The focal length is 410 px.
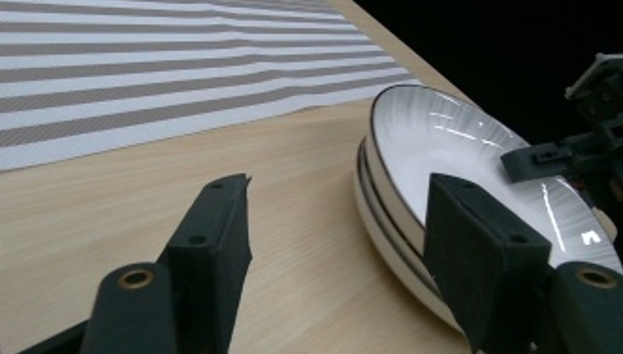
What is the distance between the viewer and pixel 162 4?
0.336 m

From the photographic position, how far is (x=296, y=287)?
0.205 metres

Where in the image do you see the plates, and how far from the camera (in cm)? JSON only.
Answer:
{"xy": [462, 155], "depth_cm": 32.0}

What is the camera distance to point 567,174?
0.292 metres

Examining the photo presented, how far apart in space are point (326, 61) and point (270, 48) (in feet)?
0.207

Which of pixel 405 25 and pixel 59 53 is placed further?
pixel 405 25

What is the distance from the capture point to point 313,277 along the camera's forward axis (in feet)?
0.703

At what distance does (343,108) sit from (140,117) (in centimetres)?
17.6

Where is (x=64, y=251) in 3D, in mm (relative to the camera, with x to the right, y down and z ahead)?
(-101, 30, 165)

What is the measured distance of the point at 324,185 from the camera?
27.1 cm

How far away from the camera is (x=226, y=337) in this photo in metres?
0.078

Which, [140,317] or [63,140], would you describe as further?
[63,140]

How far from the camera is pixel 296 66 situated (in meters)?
0.368

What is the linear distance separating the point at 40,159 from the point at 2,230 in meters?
0.042

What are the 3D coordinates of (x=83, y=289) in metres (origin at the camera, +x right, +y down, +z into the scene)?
(-0.090, 0.044, 0.158)

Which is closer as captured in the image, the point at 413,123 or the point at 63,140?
the point at 63,140

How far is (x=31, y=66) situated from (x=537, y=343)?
26.5 centimetres

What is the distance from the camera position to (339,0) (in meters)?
0.560
